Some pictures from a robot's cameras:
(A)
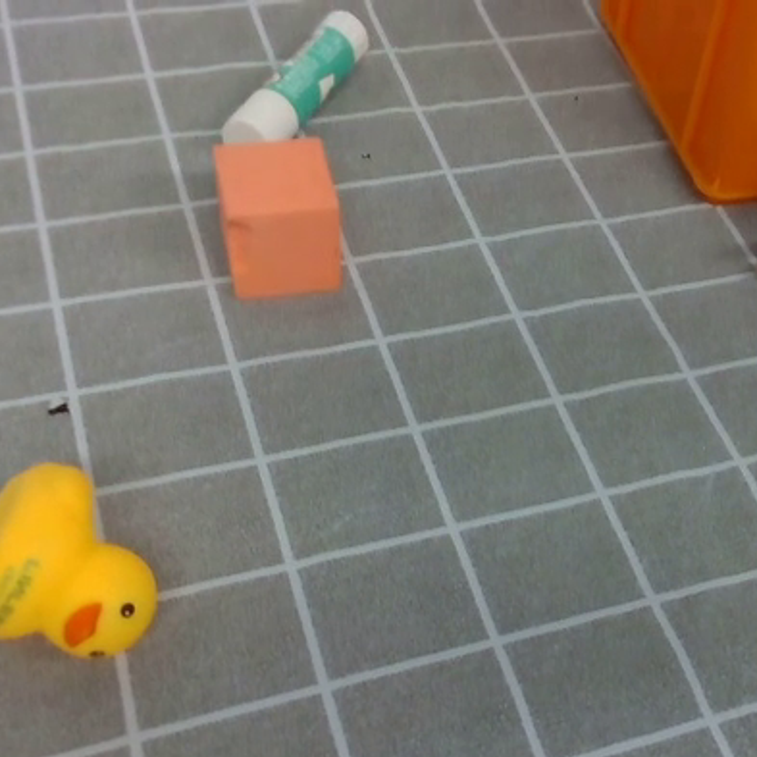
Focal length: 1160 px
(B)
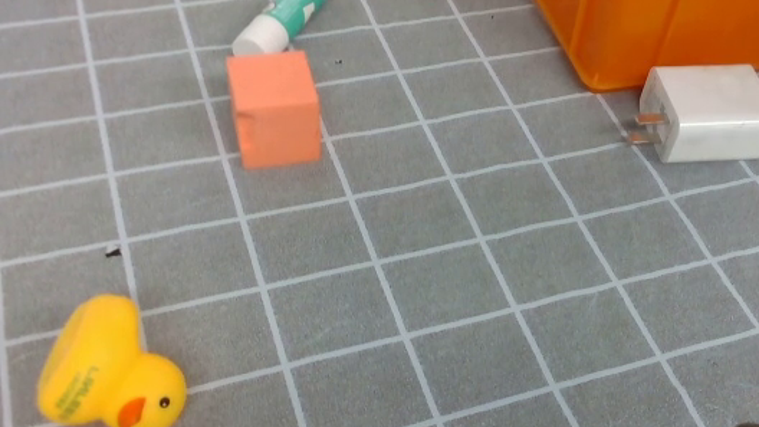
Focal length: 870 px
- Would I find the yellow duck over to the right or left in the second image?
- Left
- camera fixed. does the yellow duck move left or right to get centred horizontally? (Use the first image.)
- Right
